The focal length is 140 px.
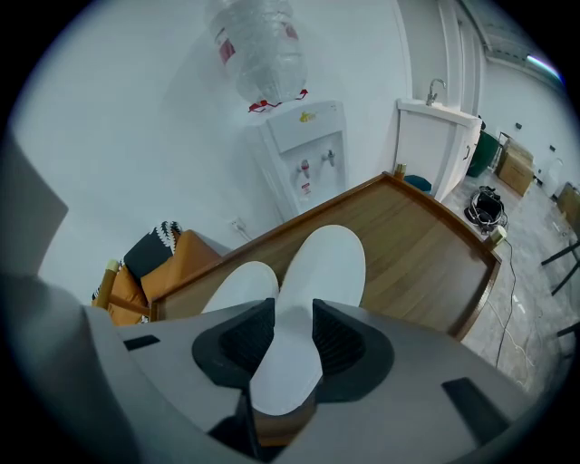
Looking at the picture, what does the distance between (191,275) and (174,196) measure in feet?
1.867

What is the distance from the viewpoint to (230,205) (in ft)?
2.325

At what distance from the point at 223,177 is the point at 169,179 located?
0.265 metres

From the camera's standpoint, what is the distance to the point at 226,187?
635 millimetres

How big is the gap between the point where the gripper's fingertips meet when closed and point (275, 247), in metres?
0.134

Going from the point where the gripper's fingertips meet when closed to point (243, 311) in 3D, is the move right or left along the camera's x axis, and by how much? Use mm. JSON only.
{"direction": "left", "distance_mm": 26}

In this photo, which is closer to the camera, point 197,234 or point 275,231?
point 275,231

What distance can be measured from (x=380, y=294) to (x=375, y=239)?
84mm

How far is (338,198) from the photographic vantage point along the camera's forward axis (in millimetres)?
251

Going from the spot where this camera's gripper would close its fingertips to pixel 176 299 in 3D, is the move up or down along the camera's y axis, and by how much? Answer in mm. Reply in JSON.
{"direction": "down", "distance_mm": 89}

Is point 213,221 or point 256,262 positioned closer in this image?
point 256,262

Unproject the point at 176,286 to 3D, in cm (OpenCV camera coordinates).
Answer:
(-24.9, 11.5, 23.1)

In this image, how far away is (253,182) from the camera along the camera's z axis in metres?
0.672

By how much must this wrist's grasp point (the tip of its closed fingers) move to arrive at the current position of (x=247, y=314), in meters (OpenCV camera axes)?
(-0.021, -0.001, -0.028)

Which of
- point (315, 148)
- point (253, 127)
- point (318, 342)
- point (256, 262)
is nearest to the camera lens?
point (318, 342)

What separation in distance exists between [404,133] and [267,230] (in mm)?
1243

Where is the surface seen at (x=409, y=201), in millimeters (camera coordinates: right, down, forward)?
(229, -62, 215)

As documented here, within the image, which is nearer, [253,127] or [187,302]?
[187,302]

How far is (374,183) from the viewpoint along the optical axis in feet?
0.848

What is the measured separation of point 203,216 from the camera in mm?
684

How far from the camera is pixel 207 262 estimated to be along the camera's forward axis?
723 millimetres

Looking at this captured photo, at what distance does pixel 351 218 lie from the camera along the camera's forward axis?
230 mm

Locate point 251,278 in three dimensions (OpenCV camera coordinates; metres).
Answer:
(-0.061, 0.069, 0.197)

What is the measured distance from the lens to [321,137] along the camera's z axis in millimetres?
371

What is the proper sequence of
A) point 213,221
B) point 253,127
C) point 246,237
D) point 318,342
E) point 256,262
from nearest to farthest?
1. point 318,342
2. point 256,262
3. point 253,127
4. point 213,221
5. point 246,237

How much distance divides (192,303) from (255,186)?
2.008 ft

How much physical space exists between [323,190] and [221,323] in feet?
1.838
